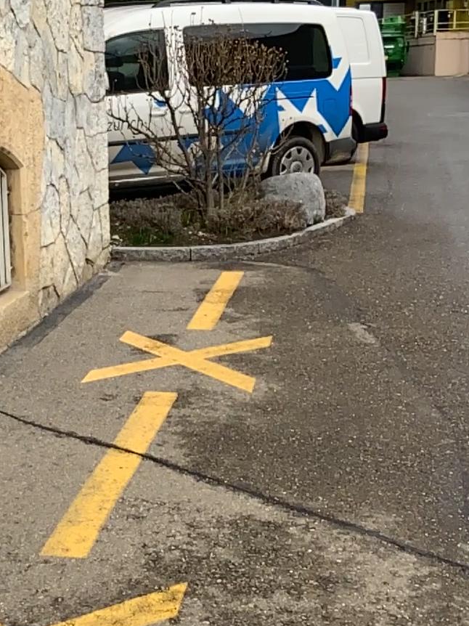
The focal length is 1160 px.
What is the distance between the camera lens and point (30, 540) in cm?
361

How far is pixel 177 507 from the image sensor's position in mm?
3913

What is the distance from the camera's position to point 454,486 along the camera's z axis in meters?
4.20

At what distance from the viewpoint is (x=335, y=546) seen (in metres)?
3.65

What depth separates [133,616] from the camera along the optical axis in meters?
2.54
